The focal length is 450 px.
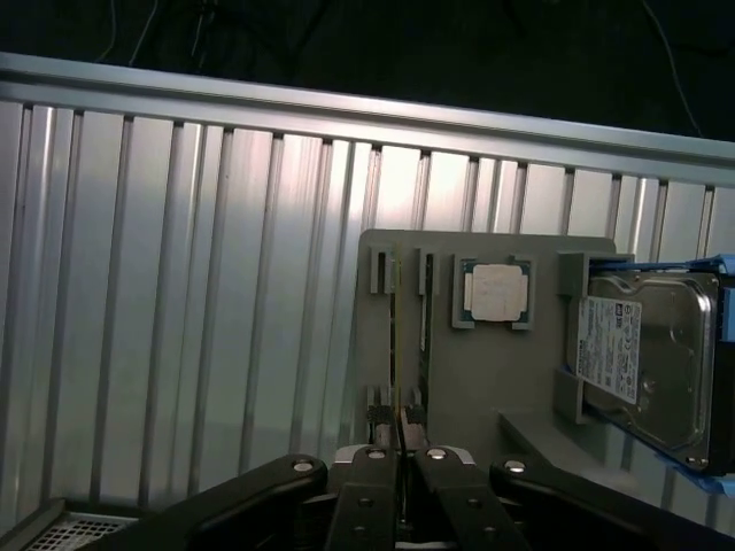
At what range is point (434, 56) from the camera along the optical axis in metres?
1.192

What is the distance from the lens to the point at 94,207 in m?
0.361

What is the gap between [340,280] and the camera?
0.367 metres

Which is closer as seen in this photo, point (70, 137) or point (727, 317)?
point (727, 317)

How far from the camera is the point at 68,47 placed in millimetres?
1190

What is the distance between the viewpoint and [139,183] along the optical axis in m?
0.362

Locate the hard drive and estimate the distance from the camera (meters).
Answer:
(649,356), 0.259 meters

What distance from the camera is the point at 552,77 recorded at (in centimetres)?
121.5

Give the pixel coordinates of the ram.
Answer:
[395,344]

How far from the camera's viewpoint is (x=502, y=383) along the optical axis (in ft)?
1.195

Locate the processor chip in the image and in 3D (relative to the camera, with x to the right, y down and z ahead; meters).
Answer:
(497, 293), at (0.102, 0.009, 0.350)

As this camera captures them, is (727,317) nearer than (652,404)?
Yes

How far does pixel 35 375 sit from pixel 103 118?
0.707 feet

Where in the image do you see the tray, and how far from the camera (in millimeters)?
(459, 390), 363 millimeters

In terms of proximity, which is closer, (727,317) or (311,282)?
(727,317)

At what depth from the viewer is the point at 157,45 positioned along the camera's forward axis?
1190 millimetres

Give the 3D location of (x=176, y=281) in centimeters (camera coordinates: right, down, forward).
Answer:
(-15.3, 0.0, 36.4)

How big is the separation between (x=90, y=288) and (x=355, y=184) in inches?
9.08

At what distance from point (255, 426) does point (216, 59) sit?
1121 millimetres

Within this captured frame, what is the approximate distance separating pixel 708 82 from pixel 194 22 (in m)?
1.416

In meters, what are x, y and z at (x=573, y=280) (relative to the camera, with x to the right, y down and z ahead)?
(0.157, 0.000, 0.341)
